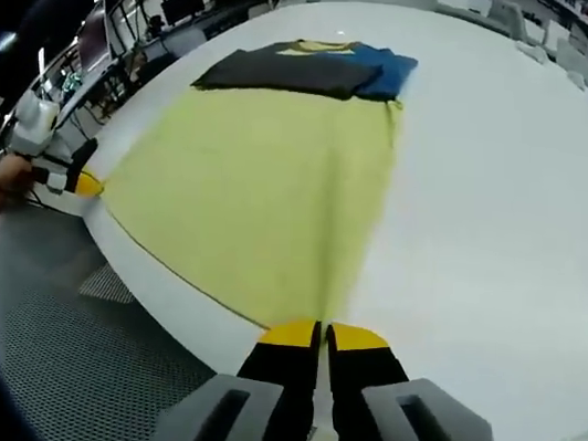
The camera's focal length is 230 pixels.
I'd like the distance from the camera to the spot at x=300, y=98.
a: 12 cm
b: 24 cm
b
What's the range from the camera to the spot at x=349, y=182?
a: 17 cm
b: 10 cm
a
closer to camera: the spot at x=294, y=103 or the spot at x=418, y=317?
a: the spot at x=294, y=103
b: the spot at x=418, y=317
b
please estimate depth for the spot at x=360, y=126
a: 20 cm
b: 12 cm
a
